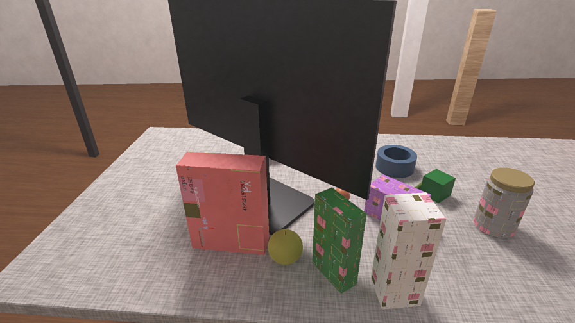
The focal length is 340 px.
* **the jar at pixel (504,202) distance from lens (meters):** 0.707
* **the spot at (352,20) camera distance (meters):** 0.522
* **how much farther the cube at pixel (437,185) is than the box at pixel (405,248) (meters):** 0.318
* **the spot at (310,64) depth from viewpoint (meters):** 0.606
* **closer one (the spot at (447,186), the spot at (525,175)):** spot at (525,175)
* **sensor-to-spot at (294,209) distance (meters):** 0.830
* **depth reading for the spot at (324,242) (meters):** 0.630
